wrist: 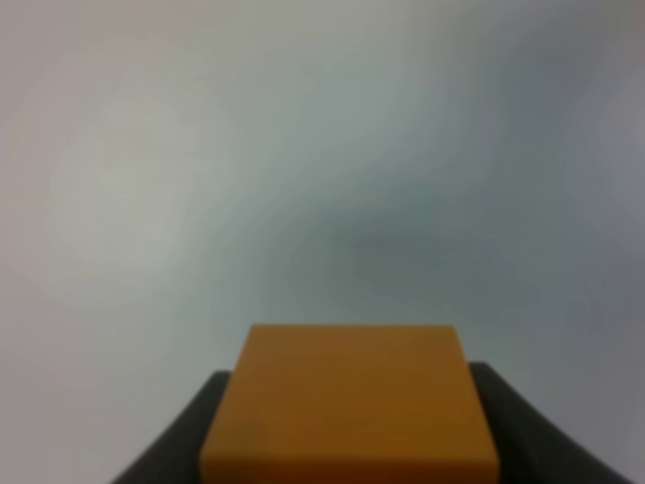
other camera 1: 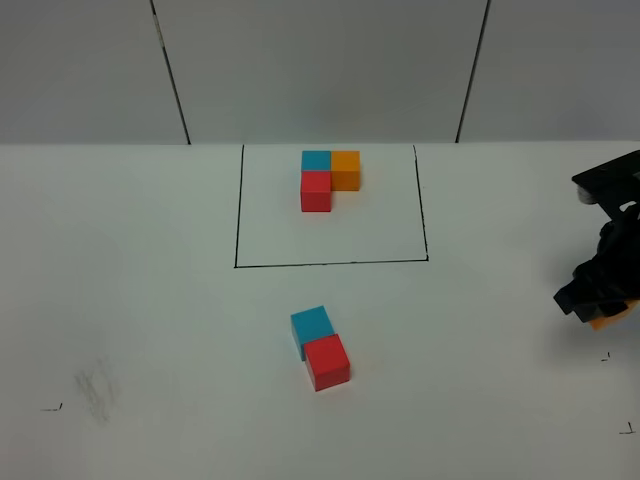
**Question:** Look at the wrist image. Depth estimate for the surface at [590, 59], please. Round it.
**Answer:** 18 centimeters, roughly.

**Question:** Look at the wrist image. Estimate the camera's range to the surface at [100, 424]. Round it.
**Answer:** 21 centimeters.

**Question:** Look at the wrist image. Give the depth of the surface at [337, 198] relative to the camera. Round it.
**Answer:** I'd estimate 19 centimeters.

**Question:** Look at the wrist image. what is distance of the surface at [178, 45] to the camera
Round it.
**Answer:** Looks like 18 centimeters.

